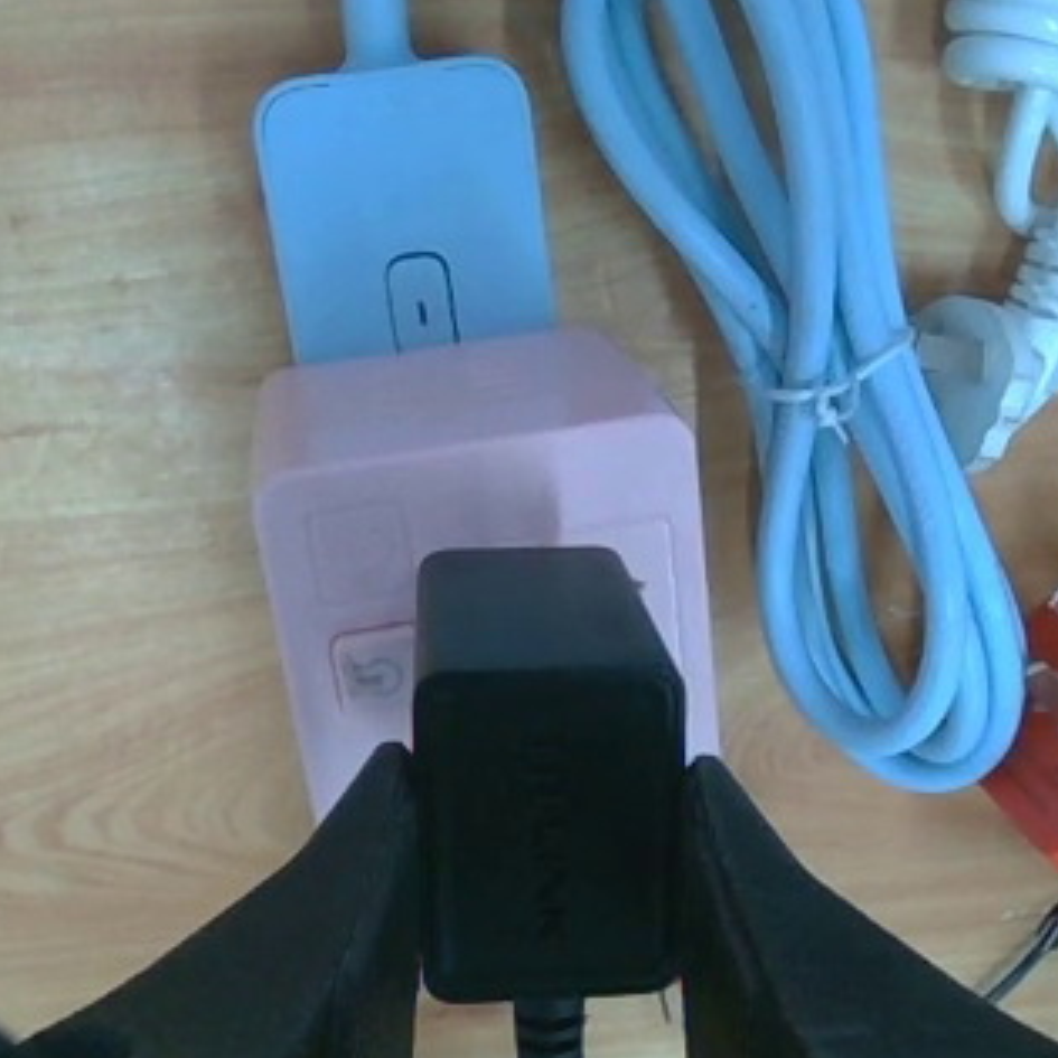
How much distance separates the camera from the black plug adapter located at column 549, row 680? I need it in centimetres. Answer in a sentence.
The distance between the lens and the black plug adapter located at column 549, row 680 is 13.0 centimetres.

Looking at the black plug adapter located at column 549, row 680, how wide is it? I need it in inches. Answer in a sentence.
A gripper closing on the black plug adapter located at column 549, row 680 needs an opening of about 1.0 inches.

